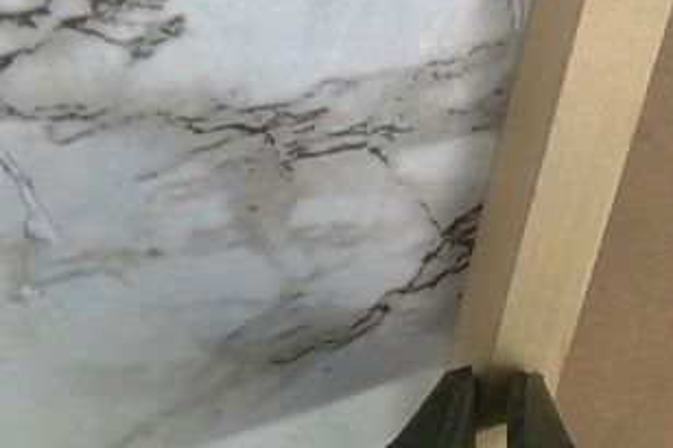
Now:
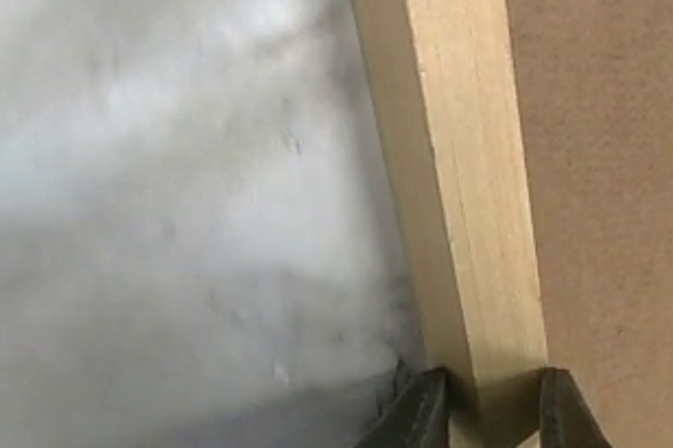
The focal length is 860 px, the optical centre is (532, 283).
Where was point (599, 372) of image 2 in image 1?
out of view
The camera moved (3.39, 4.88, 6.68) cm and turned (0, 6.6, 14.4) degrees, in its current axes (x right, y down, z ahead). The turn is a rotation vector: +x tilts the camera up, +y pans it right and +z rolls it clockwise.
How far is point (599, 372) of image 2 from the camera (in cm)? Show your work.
In image 1: out of view, so can't triangulate
Estimated depth ≈ 17.5 cm
